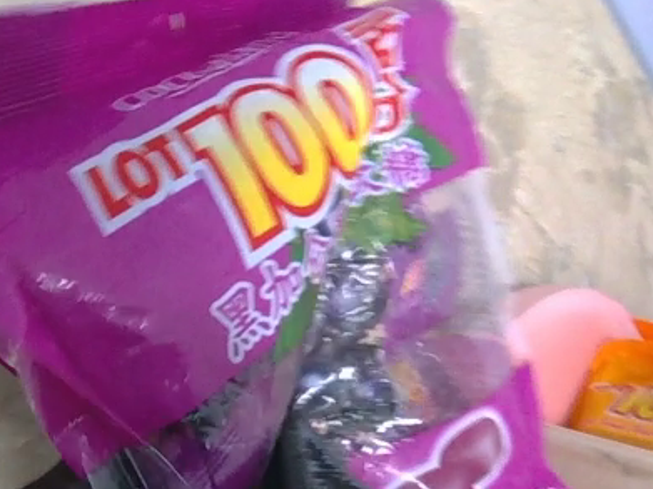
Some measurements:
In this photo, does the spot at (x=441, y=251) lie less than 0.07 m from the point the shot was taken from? no
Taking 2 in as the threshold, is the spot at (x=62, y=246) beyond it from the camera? yes
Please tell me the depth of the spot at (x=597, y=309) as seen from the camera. Depth: 295 mm.
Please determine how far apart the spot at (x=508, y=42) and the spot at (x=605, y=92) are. Just about 80 mm.
